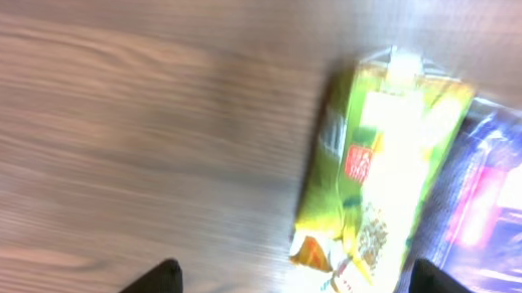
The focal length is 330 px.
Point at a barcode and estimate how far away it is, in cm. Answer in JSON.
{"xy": [334, 125], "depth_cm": 16.0}
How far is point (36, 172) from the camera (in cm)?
21.6
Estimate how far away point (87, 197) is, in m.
0.22
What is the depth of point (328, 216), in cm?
18.2
